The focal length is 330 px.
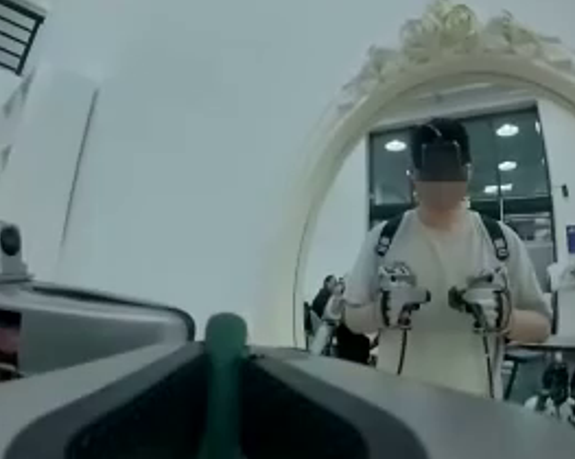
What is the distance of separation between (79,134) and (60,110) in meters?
0.119

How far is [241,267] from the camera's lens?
0.569 metres

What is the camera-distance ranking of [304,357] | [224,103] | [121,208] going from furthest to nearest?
[121,208] → [224,103] → [304,357]

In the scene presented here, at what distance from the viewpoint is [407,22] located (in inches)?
15.66

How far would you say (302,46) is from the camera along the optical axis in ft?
1.788

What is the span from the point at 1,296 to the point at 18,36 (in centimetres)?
426.9

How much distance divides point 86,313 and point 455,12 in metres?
0.493

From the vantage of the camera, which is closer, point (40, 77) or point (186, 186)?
point (186, 186)

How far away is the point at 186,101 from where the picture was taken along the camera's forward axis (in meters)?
0.719

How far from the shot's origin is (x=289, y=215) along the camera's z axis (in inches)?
19.32

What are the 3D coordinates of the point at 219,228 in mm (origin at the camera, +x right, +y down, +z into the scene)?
(-125, -1, 607)

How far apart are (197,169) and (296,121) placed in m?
0.247

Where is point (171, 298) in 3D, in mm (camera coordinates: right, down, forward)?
(-233, 146, 650)

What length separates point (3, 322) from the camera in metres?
0.109

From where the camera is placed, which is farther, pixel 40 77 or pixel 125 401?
pixel 40 77

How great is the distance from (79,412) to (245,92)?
63.8cm

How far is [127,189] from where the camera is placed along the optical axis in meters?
0.812

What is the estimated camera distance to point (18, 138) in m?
0.860

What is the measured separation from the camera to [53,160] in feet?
3.189

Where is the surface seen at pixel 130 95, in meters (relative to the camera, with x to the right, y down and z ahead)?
(-0.491, -0.423, 0.907)

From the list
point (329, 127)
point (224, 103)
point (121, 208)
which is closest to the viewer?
point (329, 127)

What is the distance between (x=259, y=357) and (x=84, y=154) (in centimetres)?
121.4

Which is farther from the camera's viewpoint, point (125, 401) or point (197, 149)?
point (197, 149)
